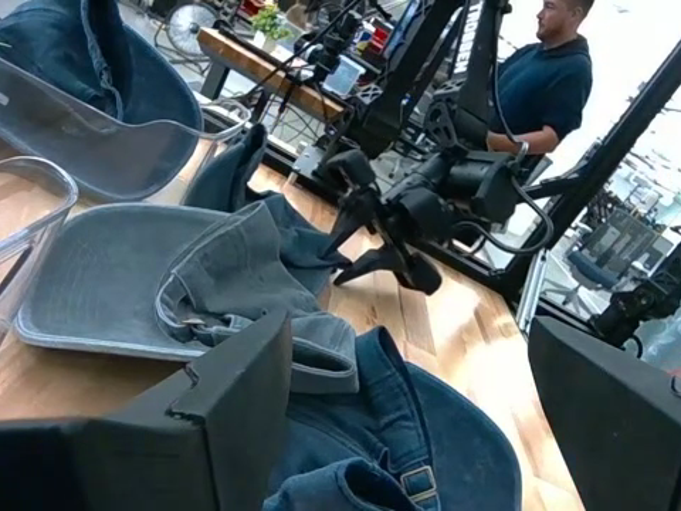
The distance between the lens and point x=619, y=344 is 84.7 centimeters.
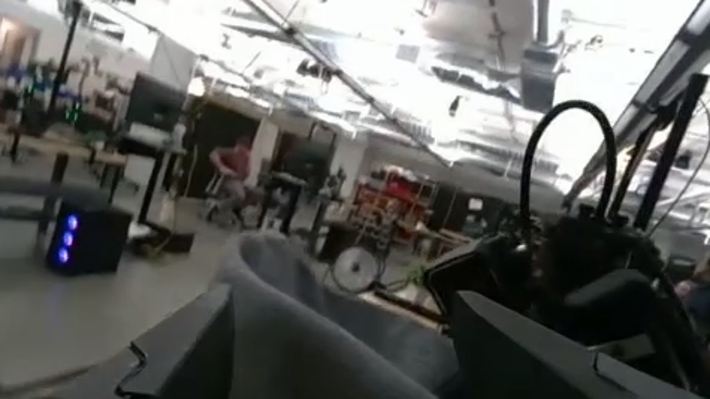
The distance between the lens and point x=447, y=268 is 32.8 centimeters.
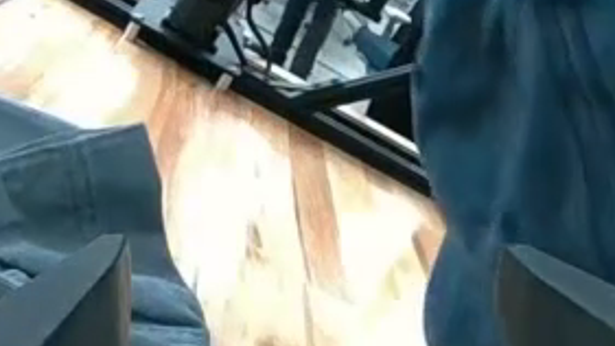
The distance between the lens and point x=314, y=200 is 63.3 centimeters.
